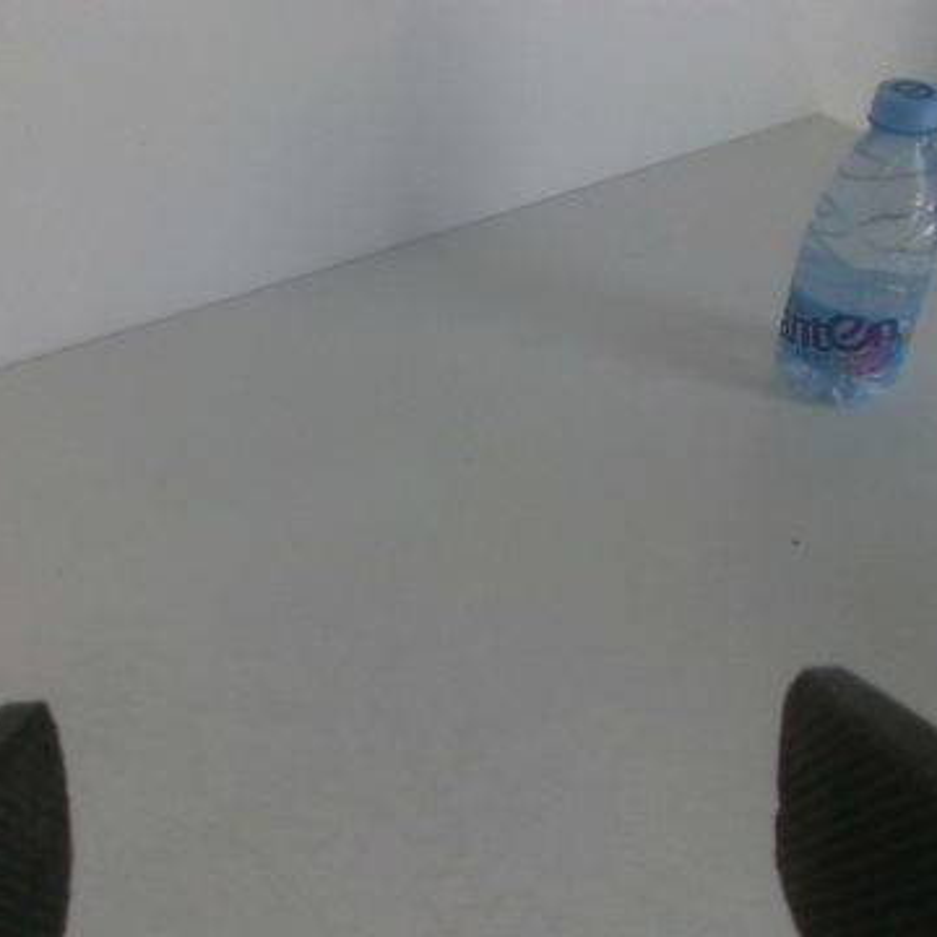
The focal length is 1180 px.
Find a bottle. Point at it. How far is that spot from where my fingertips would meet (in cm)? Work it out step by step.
Where the fingertips would meet: at (445, 756), depth ~ 11.9 cm
Bottle: at (873, 230), depth ~ 56.6 cm
Ahead = object depth - fingertip depth = 56.6 - 11.9 = 44.7 cm
Right of the fingertips ~ 21.9 cm
Down from the fingertips ~ -14.5 cm
Straight-line distance = sqrt(ahead**2 + right**2 + down**2) = sqrt(44.7**2 + 21.9**2 + (-14.5)**2) = 51.8 cm
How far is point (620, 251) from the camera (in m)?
0.760
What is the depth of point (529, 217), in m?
0.801
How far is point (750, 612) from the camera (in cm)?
52.0
